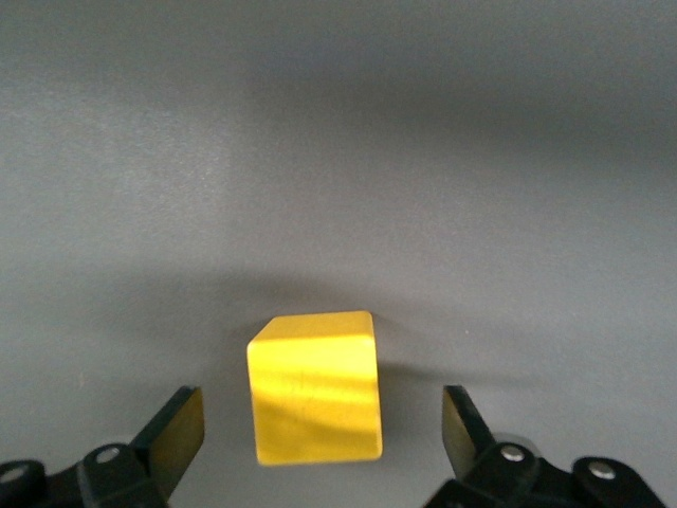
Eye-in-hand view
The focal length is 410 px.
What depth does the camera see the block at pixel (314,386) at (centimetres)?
15.5
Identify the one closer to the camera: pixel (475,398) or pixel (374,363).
pixel (374,363)
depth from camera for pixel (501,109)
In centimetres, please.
19.8
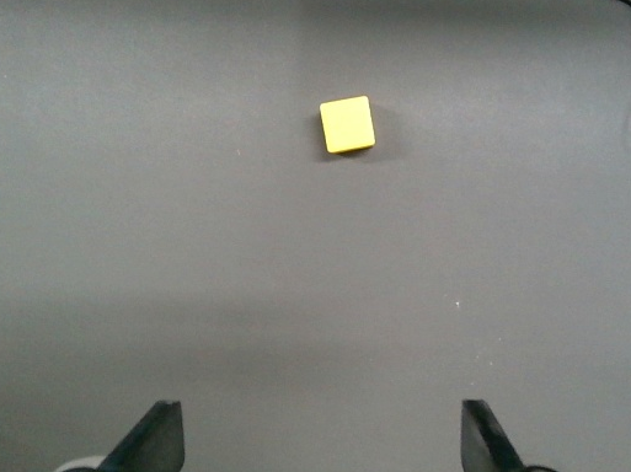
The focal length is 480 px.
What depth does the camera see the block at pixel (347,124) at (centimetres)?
49.0
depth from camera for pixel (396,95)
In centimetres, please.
52.7
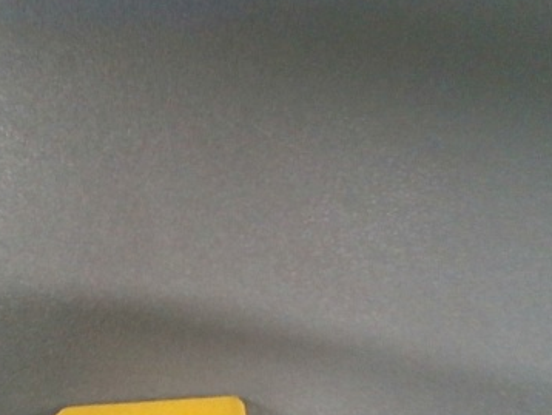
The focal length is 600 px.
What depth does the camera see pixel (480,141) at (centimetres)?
16.8
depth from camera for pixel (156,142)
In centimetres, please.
15.8
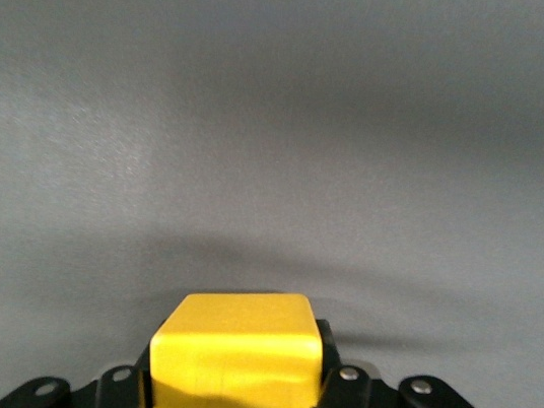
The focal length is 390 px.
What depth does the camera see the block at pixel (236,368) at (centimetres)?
11.3
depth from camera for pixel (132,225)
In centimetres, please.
18.2
